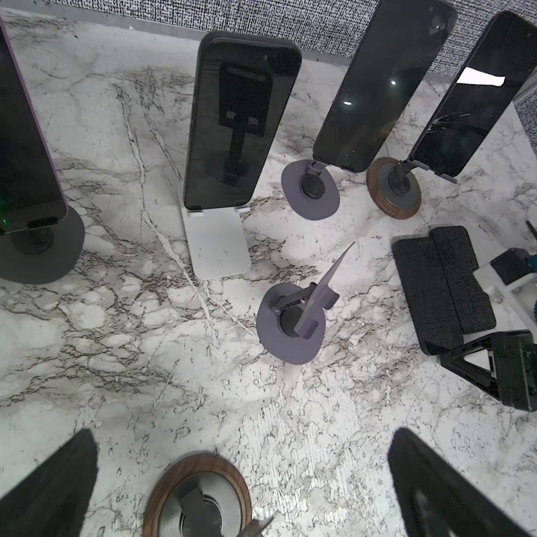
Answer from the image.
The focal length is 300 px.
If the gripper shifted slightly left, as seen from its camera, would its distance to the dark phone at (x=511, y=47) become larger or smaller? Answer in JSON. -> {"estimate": "larger"}
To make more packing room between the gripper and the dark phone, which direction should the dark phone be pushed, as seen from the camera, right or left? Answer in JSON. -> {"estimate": "right"}
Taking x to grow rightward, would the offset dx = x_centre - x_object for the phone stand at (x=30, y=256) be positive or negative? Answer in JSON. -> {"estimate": "positive"}
